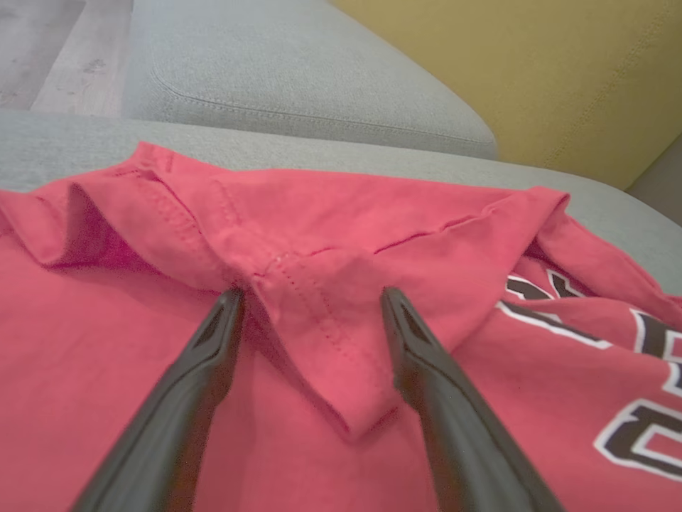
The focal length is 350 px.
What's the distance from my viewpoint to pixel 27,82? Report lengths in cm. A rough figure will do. Approximately 84 centimeters.
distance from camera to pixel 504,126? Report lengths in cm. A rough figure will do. Close to 63 centimeters.
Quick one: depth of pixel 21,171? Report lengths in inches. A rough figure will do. It's about 6 inches away.
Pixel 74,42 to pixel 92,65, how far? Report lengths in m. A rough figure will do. Looks like 0.20 meters.
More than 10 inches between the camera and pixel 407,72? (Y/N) Y.
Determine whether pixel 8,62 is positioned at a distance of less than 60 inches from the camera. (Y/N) Y.
